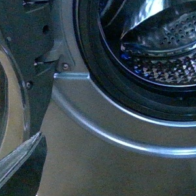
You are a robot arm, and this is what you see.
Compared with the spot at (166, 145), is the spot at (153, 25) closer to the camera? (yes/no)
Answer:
No
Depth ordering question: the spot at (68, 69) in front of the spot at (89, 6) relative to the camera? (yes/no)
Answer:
No
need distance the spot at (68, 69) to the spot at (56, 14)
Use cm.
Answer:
Approximately 9.3 cm
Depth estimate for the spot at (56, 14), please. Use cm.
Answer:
Approximately 36.9 cm
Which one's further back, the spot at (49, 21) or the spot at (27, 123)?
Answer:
The spot at (49, 21)
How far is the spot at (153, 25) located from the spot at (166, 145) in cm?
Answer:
Approximately 45.1 cm
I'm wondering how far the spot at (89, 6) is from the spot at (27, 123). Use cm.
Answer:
Approximately 18.7 cm
